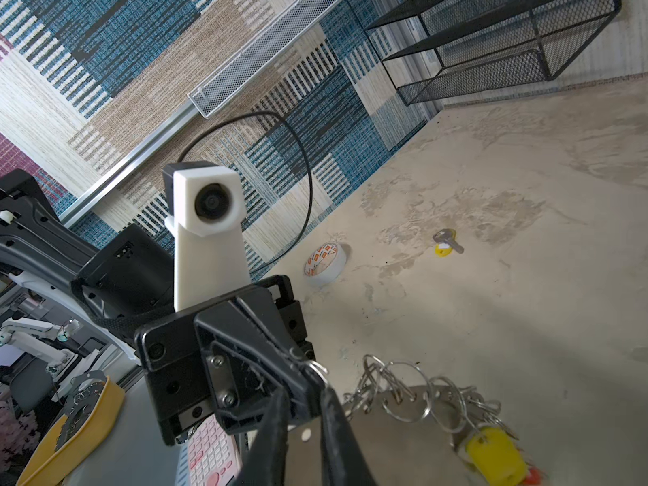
What's the camera depth reading for the spot at pixel <220, 310>?
A: 25.9 cm
B: 14.6 cm
C: 4.6 cm
D: 8.2 cm
B: 14.6 cm
Report the depth value at the spot at pixel <83, 354>.
A: 205.5 cm
B: 375.6 cm
C: 112.5 cm
D: 61.5 cm
C: 112.5 cm
Depth to the keys seen at <445, 244>, please.
A: 18.9 cm
B: 85.0 cm
C: 40.0 cm
D: 8.9 cm
C: 40.0 cm
Say the depth of the tape roll seen at <324, 260>.
A: 52.9 cm
B: 90.5 cm
C: 264.3 cm
D: 154.6 cm
A: 52.9 cm
Tell me the distance between the spot at pixel <220, 310> and the keys seen at <445, 244>.
A: 10.1 cm
B: 18.6 cm
C: 34.3 cm
D: 5.5 cm
C: 34.3 cm
Find which of the spot at pixel <20, 33> and the spot at pixel <233, 467> lies farther from the camera.
A: the spot at pixel <233, 467>
B: the spot at pixel <20, 33>
B: the spot at pixel <20, 33>
